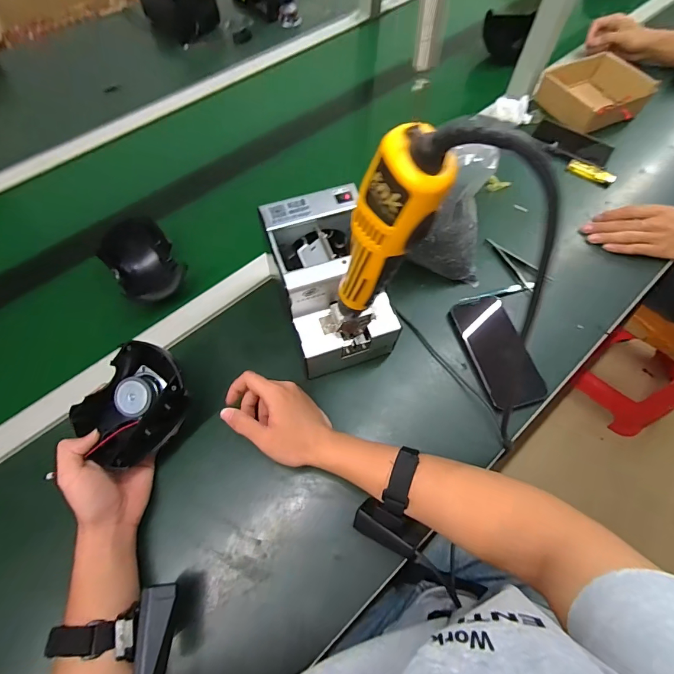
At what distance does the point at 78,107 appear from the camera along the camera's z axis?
40.98 inches

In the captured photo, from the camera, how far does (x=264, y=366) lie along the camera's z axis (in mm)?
530

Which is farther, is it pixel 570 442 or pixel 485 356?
pixel 570 442

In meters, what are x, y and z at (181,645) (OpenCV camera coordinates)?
(-0.160, 0.319, 0.400)

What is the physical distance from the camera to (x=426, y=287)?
1.912 feet

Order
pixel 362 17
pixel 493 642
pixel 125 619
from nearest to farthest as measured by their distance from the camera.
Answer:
pixel 493 642 < pixel 125 619 < pixel 362 17

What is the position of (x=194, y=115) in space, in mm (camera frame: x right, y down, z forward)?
(-301, -469, 821)

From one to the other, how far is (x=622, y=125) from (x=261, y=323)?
0.798m

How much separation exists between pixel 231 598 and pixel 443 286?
48.1 centimetres

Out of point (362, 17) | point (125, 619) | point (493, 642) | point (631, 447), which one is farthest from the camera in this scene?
point (631, 447)

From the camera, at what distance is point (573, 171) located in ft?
2.296

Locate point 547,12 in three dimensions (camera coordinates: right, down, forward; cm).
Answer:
(36.5, -56.1, 67.1)

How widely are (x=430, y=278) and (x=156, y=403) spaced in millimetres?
414

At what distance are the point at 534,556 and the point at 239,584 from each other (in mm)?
297

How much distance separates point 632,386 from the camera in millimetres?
1376

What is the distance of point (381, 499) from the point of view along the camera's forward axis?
0.398 meters

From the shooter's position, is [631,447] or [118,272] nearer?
[118,272]

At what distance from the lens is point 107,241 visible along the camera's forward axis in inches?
21.07

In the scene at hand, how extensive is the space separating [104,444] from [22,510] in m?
0.181

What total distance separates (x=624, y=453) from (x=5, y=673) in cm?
147.8

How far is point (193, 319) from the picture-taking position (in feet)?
1.810

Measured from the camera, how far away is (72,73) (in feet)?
3.346

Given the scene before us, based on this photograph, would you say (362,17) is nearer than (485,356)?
No
